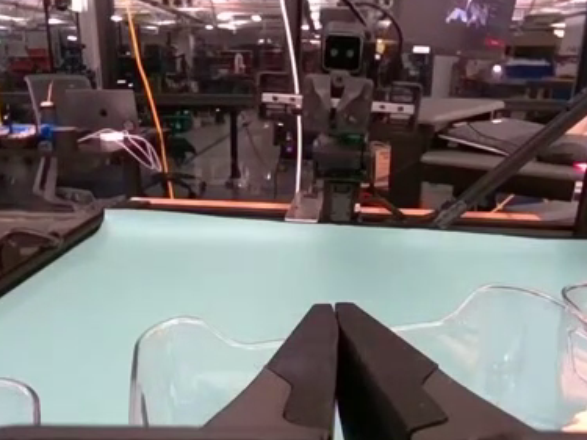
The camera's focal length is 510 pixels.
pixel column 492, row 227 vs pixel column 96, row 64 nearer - pixel column 492, row 227
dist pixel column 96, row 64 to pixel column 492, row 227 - 356 cm
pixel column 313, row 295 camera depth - 57 cm
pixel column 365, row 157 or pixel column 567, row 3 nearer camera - pixel column 365, row 157
